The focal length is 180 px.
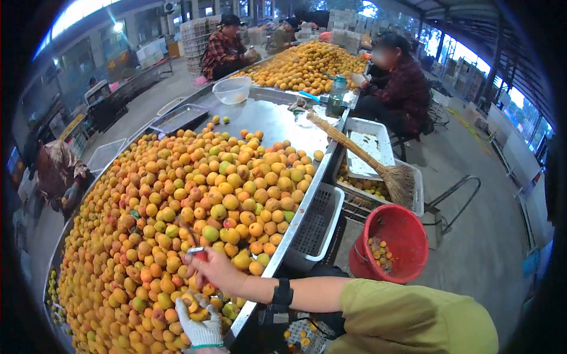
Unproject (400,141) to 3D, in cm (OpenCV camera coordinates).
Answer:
(95.3, -30.9, 121.8)

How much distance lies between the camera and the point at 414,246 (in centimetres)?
64.3

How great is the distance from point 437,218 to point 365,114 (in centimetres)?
94.6

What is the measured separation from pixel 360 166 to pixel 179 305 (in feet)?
3.090

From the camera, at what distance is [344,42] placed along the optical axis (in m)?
2.260

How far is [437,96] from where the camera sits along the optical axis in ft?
4.182

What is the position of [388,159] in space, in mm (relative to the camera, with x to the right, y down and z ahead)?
(554, -105, 838)

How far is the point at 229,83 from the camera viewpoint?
1.081 metres

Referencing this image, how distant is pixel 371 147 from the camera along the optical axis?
37.57 inches

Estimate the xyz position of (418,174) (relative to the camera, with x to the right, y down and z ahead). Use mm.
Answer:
(789, -32, 834)

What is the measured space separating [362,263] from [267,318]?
0.519 m

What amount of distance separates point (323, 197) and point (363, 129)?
19.77 inches

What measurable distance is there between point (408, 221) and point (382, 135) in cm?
51.4

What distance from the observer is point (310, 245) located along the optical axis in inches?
34.80

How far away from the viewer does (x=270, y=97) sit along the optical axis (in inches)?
42.00

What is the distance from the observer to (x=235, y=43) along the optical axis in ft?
4.968

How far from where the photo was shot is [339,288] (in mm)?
281
